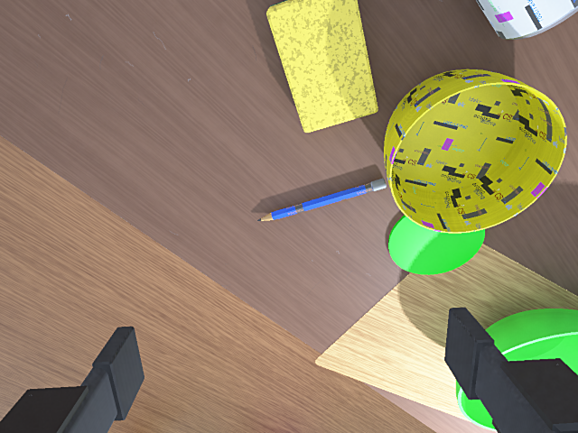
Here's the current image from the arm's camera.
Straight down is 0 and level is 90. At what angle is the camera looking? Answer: 36°
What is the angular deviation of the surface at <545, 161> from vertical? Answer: 2°
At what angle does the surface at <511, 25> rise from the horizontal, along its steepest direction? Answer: 60°
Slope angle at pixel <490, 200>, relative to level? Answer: 85°
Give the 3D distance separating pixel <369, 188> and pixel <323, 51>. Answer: 13.7cm
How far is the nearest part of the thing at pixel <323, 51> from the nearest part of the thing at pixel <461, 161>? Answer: 1.5cm
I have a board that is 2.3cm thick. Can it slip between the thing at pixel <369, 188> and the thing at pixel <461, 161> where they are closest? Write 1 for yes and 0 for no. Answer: 0
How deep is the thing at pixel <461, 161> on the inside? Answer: 5.7cm
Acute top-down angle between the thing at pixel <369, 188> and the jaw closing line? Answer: 19°
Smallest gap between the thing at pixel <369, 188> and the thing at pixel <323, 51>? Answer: 7.4cm
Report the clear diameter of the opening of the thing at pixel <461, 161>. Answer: 12.4cm
